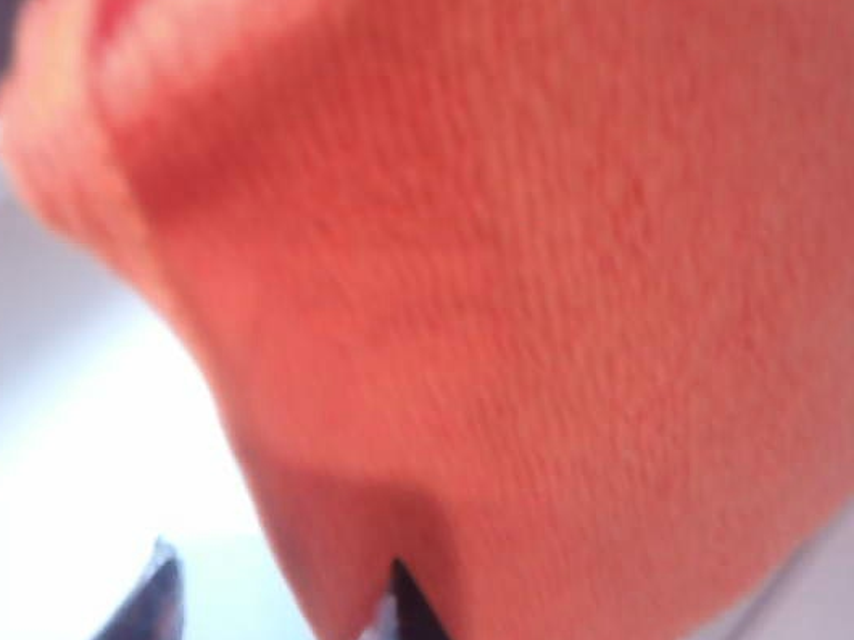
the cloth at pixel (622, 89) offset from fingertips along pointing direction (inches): 0.6
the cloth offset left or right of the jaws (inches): 1.5 to the right
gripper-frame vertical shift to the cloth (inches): 2.4 up
